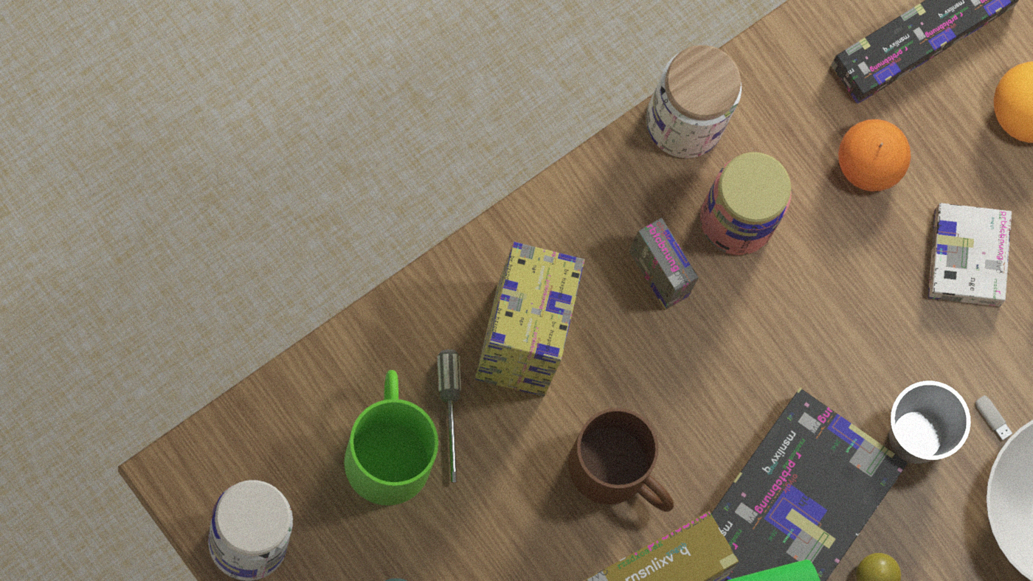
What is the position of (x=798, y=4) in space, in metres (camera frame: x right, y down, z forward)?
(0.278, -0.282, 4.567)

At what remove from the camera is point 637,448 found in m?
4.442

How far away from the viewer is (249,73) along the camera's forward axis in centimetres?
540.4

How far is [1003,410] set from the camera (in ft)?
14.726

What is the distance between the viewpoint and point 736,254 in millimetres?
4491

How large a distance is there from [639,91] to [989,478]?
1101 mm

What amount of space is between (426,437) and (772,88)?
50.0cm

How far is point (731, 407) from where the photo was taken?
446.4 centimetres

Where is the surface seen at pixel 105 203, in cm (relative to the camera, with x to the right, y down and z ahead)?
(-47.4, -10.0, 535.1)

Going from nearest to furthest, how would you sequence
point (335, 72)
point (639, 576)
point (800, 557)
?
point (639, 576), point (800, 557), point (335, 72)

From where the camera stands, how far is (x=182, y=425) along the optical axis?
4411 millimetres

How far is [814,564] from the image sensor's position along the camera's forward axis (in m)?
4.390

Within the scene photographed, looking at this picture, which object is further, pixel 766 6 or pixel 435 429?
pixel 766 6

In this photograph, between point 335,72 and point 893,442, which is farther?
point 335,72

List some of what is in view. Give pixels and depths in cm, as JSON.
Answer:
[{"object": "screwdriver", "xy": [450, 396], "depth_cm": 442.1}]

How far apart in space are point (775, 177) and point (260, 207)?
1116 mm

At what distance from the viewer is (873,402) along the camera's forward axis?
176.32 inches

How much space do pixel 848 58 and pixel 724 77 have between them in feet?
0.594
